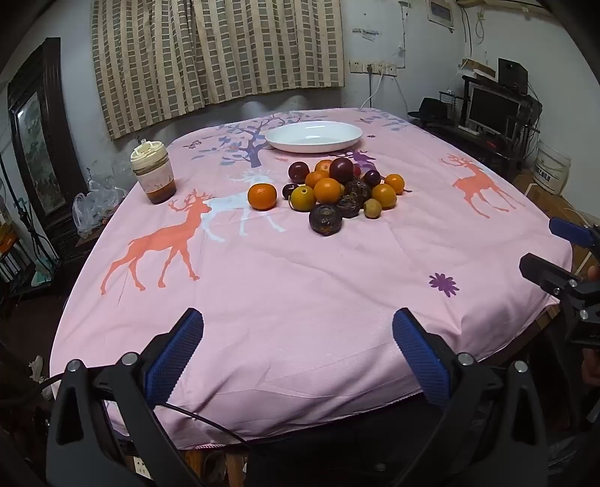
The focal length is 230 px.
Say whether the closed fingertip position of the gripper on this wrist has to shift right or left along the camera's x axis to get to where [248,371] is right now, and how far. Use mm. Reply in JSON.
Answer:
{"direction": "left", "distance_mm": 38}

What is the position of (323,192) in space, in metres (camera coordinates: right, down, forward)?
(0.035, -0.073, 0.305)

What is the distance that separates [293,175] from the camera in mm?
397

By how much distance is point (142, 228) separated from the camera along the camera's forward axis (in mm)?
352

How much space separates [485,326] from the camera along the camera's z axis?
6.67 inches

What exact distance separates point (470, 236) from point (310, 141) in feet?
1.544

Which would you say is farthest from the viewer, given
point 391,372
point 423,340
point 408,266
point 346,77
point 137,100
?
point 346,77

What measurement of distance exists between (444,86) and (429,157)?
1383mm

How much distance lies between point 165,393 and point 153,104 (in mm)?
1446

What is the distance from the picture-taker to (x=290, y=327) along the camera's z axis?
0.191 metres

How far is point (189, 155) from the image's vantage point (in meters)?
0.596

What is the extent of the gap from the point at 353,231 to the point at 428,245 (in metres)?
0.101

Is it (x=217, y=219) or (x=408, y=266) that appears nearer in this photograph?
(x=408, y=266)

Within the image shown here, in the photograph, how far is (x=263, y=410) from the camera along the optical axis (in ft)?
0.494

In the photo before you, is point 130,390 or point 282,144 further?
point 282,144

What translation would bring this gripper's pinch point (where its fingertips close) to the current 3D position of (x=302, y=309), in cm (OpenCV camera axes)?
(0.6, 2.3, 7.7)

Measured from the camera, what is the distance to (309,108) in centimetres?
122.2

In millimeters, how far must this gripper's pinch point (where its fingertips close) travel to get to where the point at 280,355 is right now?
67

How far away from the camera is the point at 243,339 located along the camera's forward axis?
0.186 metres

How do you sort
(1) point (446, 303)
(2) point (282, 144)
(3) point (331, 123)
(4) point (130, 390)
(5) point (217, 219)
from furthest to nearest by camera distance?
(3) point (331, 123) → (2) point (282, 144) → (5) point (217, 219) → (1) point (446, 303) → (4) point (130, 390)

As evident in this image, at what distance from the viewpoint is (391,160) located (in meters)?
0.459

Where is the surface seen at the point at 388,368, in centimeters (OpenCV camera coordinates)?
(7.4, 9.9, 15.9)

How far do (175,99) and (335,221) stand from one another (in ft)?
3.826

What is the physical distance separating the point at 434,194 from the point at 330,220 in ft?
0.713

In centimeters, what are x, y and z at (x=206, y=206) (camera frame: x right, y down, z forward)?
(-15.8, -7.0, 37.7)

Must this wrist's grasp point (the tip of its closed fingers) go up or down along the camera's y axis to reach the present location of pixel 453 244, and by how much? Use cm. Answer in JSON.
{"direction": "up", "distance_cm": 3.7}

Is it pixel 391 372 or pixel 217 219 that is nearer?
pixel 391 372
